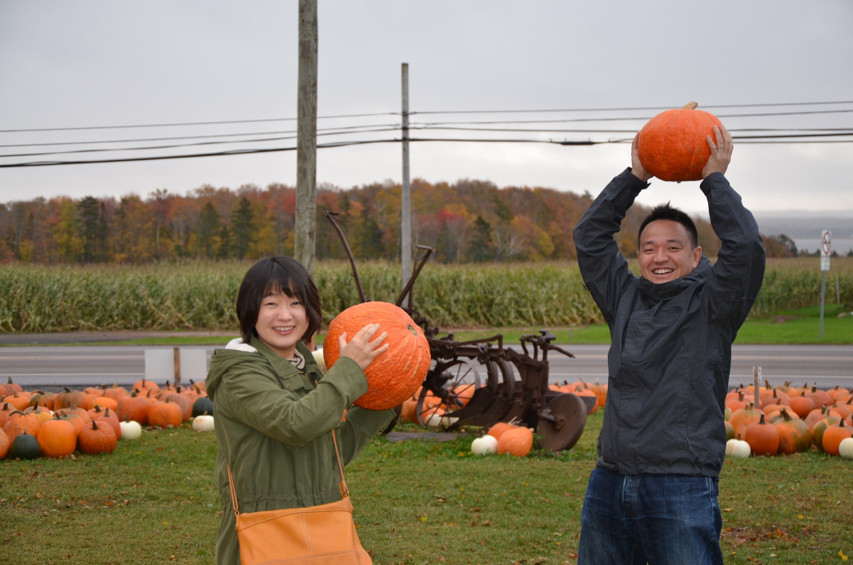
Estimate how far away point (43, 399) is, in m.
8.555
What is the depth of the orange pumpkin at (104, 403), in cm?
861.7
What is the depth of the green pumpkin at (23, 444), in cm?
699.6
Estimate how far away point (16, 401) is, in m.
8.188
